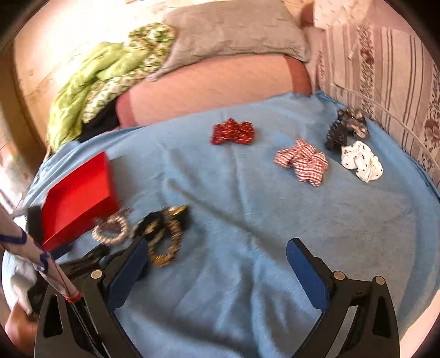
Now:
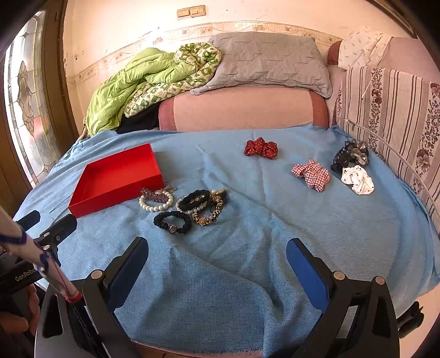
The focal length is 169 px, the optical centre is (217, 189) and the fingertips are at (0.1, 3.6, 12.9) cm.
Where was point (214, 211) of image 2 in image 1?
[171, 247]
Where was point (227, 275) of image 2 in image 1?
[195, 341]
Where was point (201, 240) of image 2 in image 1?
[161, 289]
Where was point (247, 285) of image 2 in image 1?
[222, 353]
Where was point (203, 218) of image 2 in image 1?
[160, 256]
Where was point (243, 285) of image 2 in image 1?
[218, 353]
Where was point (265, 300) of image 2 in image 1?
out of view
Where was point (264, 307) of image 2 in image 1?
out of view
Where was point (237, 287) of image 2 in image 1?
[210, 356]
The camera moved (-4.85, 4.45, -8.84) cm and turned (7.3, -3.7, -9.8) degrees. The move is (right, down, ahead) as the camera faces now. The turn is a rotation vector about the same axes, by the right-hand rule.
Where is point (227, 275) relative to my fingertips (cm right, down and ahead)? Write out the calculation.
Same point in image 1: (195, 341)
Lens distortion: too large to triangulate
Estimated depth ≈ 17.8 cm
Right of the camera ≈ 1.2 cm
Down from the camera ≈ 10.0 cm
Offset = (right, down, depth) − fingertips = (1.2, 10.0, 17.8) − (0.1, 3.6, 12.9) = (1.1, 6.4, 4.9) cm
Would closing now pinch that exact spot? no
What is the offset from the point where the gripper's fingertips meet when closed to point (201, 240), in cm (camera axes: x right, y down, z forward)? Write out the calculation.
Same point in image 1: (161, 289)
Lens distortion: too large to triangulate
Estimated depth ≈ 23.4 cm
Right of the camera ≈ -2.3 cm
Down from the camera ≈ 7.3 cm
Offset = (right, down, depth) − fingertips = (-2.3, 7.3, 23.4) − (0.1, 3.6, 12.9) = (-2.4, 3.7, 10.5) cm
Would closing now pinch that exact spot? no
